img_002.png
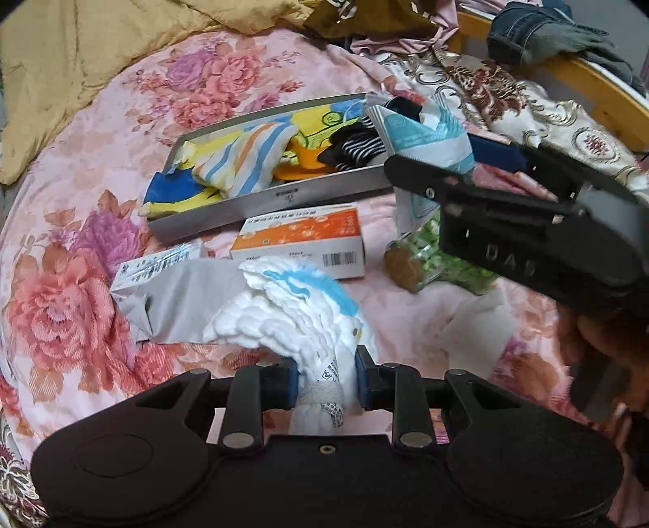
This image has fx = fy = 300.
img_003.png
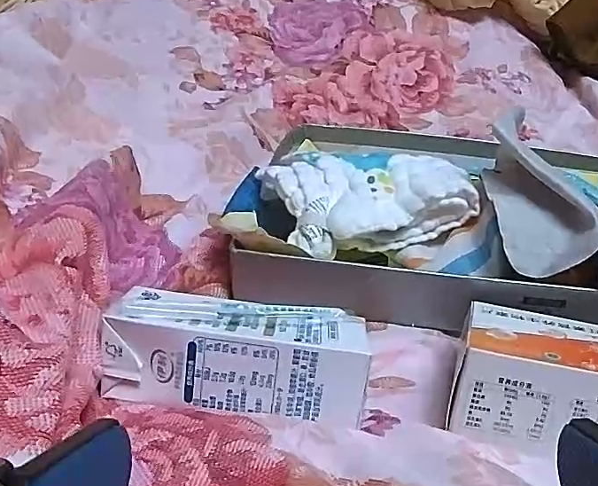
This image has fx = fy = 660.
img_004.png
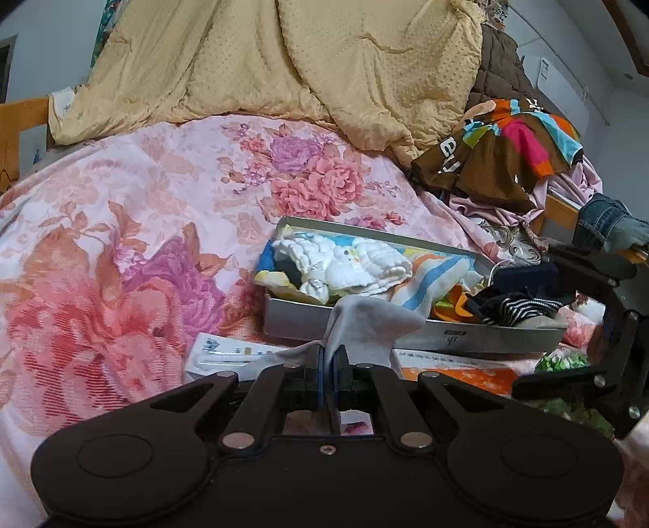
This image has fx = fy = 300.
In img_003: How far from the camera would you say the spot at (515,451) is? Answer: 25.3 cm.
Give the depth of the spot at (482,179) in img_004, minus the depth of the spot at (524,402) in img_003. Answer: 36.6 cm.
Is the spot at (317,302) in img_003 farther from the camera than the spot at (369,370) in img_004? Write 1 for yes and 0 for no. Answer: 1
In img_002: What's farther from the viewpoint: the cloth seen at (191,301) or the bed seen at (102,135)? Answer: The bed.
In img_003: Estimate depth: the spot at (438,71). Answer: 74.7 cm.
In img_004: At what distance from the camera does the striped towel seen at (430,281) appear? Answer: 26.9 cm.
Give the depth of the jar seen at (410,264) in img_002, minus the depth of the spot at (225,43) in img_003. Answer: -43.3 cm.
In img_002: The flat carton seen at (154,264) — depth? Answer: 28.7 cm.
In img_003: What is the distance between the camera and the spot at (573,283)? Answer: 33.5 cm.
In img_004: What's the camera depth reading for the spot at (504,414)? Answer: 6.3 cm.
